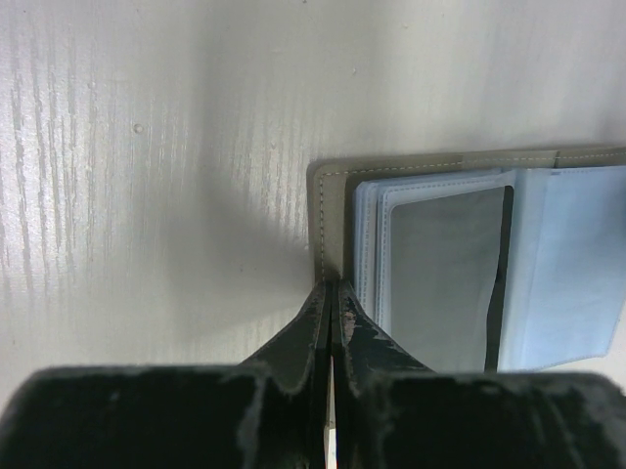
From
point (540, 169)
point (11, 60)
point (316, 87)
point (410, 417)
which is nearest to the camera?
point (410, 417)

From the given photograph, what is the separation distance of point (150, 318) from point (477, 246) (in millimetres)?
119

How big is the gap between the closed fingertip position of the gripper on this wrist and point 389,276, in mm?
22

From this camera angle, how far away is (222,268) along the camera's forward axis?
138 mm

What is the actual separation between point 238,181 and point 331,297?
4.5cm

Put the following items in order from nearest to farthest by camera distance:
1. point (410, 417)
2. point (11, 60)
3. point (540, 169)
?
point (410, 417) < point (11, 60) < point (540, 169)

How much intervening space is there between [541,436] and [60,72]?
12.6 centimetres

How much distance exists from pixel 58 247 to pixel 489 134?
14.8 cm

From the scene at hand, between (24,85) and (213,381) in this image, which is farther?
(24,85)

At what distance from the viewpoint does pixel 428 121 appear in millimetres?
147

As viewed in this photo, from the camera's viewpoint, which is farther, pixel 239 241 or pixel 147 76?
pixel 239 241

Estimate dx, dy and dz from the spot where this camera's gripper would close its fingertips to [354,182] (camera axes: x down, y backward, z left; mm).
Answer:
(-37, 5, -8)

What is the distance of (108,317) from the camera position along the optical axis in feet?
0.427

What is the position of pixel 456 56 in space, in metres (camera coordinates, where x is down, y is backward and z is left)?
(-0.062, -0.143, -0.050)

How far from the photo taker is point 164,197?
0.413 ft

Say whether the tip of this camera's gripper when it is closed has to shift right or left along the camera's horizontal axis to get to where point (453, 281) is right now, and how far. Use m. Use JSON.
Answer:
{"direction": "right", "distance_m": 0.048}

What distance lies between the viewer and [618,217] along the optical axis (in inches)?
6.73

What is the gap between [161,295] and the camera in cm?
13.4

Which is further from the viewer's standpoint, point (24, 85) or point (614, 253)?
point (614, 253)

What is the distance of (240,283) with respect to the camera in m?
0.141

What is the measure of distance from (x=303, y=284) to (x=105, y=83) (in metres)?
0.085

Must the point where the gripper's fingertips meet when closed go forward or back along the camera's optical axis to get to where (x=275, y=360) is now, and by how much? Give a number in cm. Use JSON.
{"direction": "back", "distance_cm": 6.8}

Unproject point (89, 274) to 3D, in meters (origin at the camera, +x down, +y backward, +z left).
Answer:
(0.012, -0.125, 0.064)

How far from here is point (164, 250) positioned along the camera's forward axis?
130 millimetres

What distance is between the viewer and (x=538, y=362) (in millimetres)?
183

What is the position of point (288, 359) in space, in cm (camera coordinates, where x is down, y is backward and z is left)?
(2.4, -8.1, 0.5)
